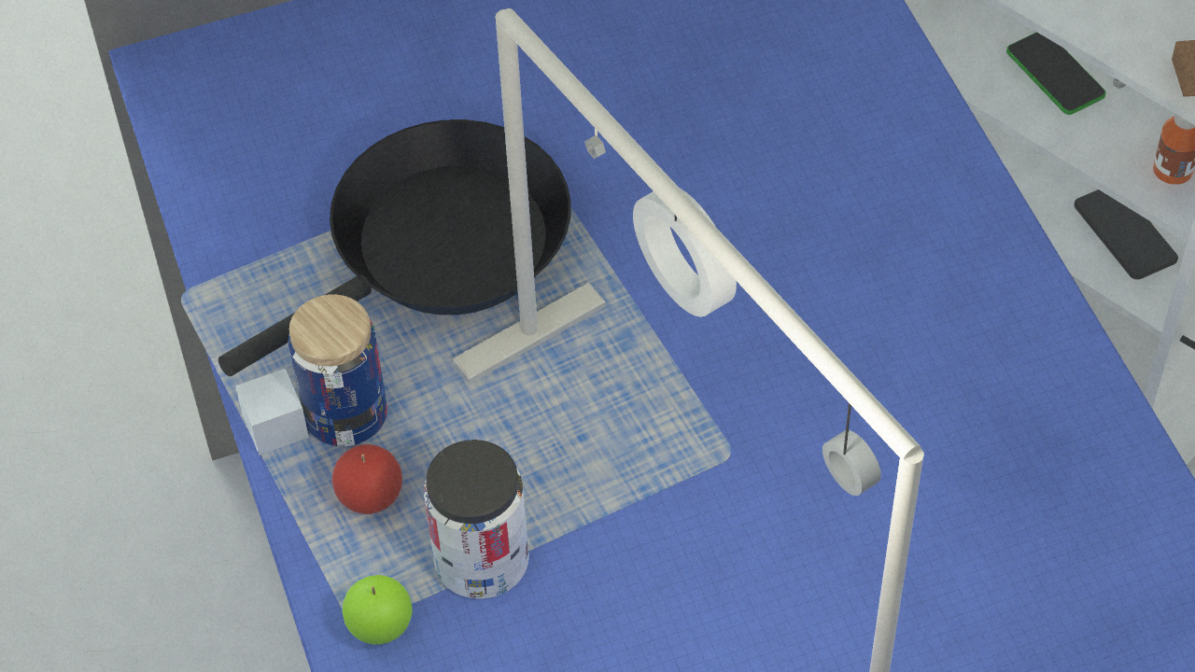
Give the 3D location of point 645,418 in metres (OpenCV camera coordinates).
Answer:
(0.046, 0.079, 2.294)

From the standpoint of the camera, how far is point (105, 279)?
3.423 metres

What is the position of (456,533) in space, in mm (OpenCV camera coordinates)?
(-123, 171, 2088)

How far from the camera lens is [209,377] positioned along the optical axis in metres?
3.095

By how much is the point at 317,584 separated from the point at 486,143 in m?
0.522

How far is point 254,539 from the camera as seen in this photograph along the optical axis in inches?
124.48

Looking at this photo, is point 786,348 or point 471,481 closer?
point 471,481

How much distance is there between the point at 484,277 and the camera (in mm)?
2393

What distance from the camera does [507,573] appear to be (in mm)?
2156

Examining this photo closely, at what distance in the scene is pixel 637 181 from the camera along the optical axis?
2468 millimetres

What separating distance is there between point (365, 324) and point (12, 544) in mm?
1162

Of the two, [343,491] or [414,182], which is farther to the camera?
[414,182]

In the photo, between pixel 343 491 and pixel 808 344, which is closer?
pixel 808 344

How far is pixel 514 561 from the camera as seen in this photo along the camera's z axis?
2152 millimetres

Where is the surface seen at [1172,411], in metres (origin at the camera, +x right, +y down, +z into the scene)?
(0.697, 0.091, 2.924)

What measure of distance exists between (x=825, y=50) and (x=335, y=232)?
0.572m

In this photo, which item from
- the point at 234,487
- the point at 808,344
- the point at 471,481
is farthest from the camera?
the point at 234,487

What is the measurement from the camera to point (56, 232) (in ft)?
11.400

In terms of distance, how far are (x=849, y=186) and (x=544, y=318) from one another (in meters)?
0.353

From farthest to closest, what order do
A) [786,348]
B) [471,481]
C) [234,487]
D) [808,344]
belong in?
[234,487]
[786,348]
[471,481]
[808,344]

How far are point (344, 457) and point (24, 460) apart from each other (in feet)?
3.829

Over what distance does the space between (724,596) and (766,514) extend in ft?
0.315

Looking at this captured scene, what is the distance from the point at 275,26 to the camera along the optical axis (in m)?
2.607
